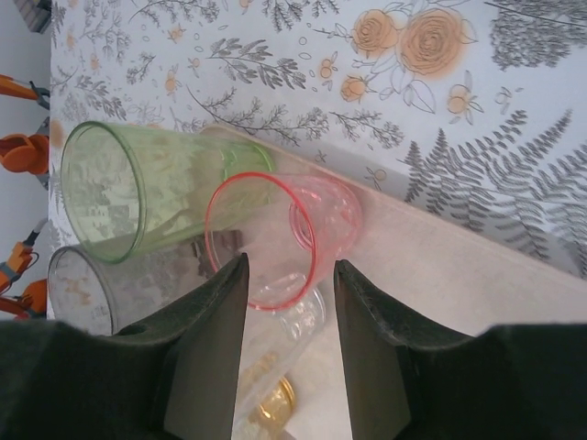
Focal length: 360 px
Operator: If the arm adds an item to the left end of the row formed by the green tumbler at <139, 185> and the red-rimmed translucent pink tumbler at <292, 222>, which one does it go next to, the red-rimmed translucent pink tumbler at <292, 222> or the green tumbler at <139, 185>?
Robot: the green tumbler
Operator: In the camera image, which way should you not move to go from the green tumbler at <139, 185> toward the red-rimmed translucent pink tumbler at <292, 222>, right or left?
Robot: left
